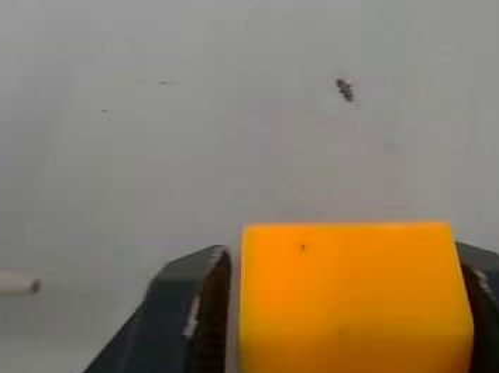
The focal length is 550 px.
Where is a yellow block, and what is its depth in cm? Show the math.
Pixel: (355, 323)
Edges: (238, 332), (472, 327)
Size in pixels = √((472 − 238)² + (332 − 327)²) = 234 px
True size ≈ 3.1 cm
Distance from the camera = focal length × true size / size in pixels = 550 × 3.1 / 234 = 7.3 cm
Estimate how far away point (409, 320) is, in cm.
7.2
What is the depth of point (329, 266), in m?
0.079
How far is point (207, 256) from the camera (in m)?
0.087
